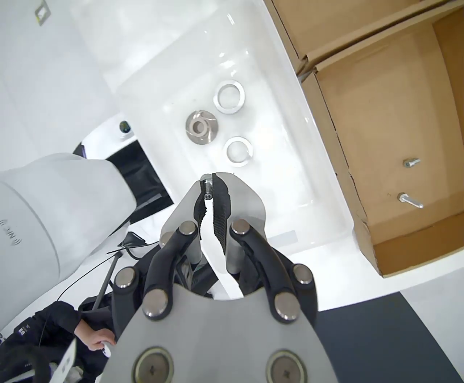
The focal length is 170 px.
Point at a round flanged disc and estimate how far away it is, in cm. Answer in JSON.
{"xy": [202, 128], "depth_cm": 28.1}
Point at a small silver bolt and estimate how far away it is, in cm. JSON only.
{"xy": [206, 188], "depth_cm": 12.7}
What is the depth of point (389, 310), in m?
0.40
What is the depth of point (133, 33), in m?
0.27
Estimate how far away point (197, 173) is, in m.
0.33
